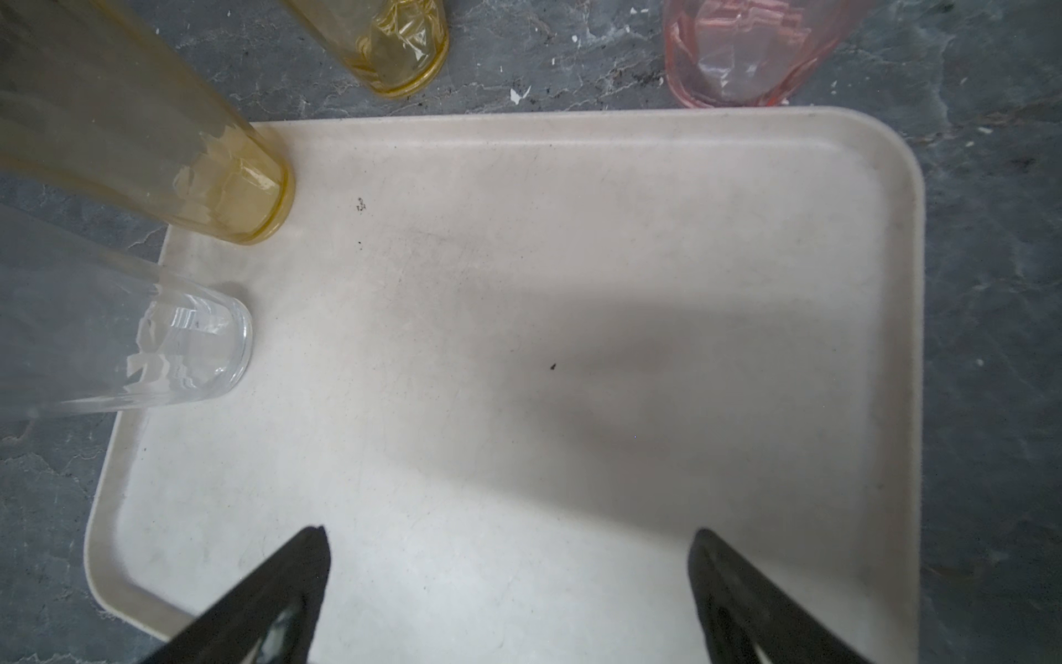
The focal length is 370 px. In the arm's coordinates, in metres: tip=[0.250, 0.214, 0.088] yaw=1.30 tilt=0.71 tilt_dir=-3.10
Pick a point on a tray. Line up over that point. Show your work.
Tray: pixel (588, 321)
Where the gripper would land: (548, 488)
Offset right in the picture: about 0.021 m
Offset up in the picture: about 0.070 m
Picture right, in the arm's axes = (cos(yaw), sin(yaw)) = (cos(1.30), sin(1.30)) = (0.267, 0.964)
Picture up, in the arm's axes = (-sin(yaw), cos(yaw)) = (-0.964, 0.267)
Move = offset right * picture right + offset up * picture up = 0.021 * (0.267, 0.964) + 0.070 * (-0.964, 0.267) = (-0.062, 0.039) m
New position = tip + move = (0.250, 0.214) + (-0.062, 0.039) = (0.188, 0.253) m
Length of the move = sqrt((-0.062)^2 + 0.039^2) = 0.073 m
Lined up already (within 0.02 m)? 0.073 >= 0.02, so no
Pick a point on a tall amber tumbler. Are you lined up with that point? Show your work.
Tall amber tumbler: pixel (116, 125)
Where the gripper would land: (548, 488)
Offset right in the picture: about -0.156 m
Offset up in the picture: about 0.138 m
Picture right, in the arm's axes = (cos(yaw), sin(yaw)) = (cos(1.30), sin(1.30)) = (0.267, 0.964)
Picture up, in the arm's axes = (-sin(yaw), cos(yaw)) = (-0.964, 0.267)
Move = offset right * picture right + offset up * picture up = -0.156 * (0.267, 0.964) + 0.138 * (-0.964, 0.267) = (-0.175, -0.114) m
New position = tip + move = (0.250, 0.214) + (-0.175, -0.114) = (0.075, 0.100) m
Length of the move = sqrt((-0.175)^2 + (-0.114)^2) = 0.209 m
Lined up (within 0.02 m)? 0.209 >= 0.02, so no
